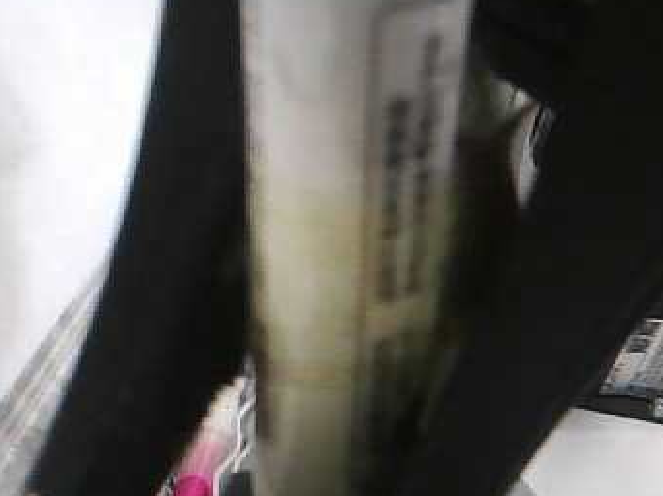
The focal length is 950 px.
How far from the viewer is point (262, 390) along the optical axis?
8.1 centimetres

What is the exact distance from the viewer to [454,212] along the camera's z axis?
0.075 meters

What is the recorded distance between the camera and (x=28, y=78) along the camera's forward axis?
12.80 inches

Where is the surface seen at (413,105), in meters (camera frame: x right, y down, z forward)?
(0.006, -0.010, 0.065)

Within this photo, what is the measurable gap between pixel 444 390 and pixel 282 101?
1.06 inches

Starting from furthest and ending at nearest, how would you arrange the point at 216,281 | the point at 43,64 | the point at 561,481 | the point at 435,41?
the point at 561,481, the point at 43,64, the point at 216,281, the point at 435,41

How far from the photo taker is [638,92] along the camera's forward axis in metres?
0.069

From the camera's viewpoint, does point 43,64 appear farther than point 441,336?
Yes

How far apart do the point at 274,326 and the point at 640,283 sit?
0.028 m

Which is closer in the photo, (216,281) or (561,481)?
(216,281)

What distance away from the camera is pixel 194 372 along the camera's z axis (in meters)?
0.089

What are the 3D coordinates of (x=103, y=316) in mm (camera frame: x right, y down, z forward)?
(-22, 7, 91)

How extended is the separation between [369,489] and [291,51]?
0.127 feet

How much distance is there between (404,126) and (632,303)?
22 mm

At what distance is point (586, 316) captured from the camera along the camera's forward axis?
0.237 feet

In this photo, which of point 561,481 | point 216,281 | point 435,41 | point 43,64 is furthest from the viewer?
point 561,481

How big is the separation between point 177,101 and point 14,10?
0.275 metres

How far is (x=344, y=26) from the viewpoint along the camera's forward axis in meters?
0.062

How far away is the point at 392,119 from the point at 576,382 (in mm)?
26

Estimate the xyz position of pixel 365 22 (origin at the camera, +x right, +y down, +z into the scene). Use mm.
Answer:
(2, -14, 62)

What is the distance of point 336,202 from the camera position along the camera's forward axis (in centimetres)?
6.8

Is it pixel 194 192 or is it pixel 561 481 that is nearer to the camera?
pixel 194 192

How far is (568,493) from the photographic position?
0.444 meters
